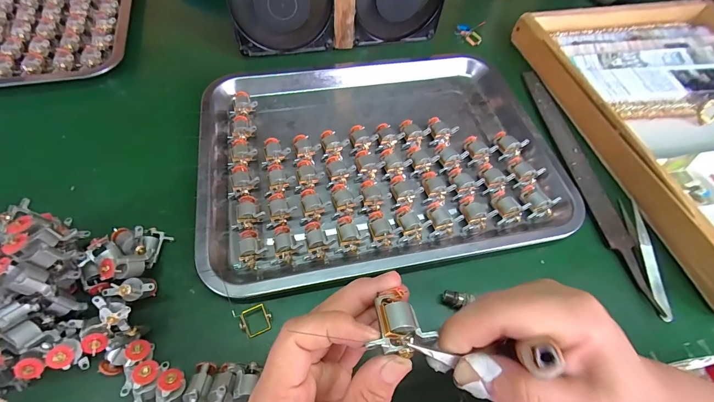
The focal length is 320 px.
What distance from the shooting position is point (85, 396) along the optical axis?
0.728 ft

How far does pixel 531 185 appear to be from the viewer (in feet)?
1.060

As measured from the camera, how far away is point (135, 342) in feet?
0.705

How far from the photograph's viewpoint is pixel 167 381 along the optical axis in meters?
0.203

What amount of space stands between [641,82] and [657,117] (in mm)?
47

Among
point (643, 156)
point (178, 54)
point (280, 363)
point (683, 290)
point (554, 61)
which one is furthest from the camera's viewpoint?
point (178, 54)

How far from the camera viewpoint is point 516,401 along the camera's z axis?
0.136 m

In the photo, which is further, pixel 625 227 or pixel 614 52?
pixel 614 52

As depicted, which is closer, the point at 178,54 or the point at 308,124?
the point at 308,124

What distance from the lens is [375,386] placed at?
0.489 ft

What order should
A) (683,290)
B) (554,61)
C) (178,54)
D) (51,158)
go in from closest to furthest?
1. (683,290)
2. (51,158)
3. (554,61)
4. (178,54)

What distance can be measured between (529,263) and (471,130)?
0.162 metres

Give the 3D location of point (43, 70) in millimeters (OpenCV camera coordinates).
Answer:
(-367, -153, 379)

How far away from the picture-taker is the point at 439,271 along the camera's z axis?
281mm

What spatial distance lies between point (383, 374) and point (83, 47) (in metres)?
0.507

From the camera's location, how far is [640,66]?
1.354ft

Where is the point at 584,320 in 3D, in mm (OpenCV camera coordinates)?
(99, 52, 142)

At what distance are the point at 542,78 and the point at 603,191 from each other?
0.178 m

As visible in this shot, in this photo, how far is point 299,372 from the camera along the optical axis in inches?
5.82

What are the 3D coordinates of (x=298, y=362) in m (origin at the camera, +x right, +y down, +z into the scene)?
(-0.027, 0.073, 0.148)

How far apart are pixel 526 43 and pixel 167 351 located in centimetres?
52.9

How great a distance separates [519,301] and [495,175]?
20.0cm

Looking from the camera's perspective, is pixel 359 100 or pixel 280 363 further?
pixel 359 100
